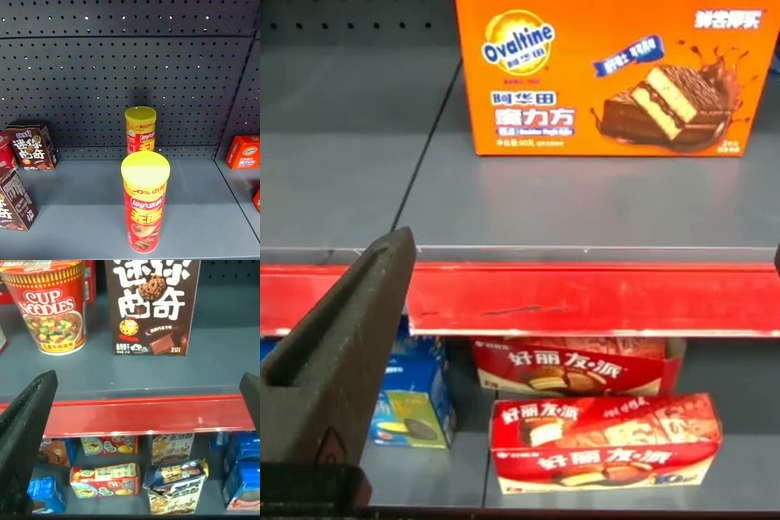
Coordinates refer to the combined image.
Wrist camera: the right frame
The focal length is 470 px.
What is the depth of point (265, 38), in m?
0.475
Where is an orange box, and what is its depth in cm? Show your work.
Pixel: (620, 73)
Edges: (464, 78), (764, 78)
Apparent size = 764 − 464 = 300 px
Real size ≈ 17.4 cm
Depth = focal length × real size ÷ apparent size = 470 × 17.4 ÷ 300 = 27.3 cm
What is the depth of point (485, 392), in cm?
62.9
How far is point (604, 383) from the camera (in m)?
0.594
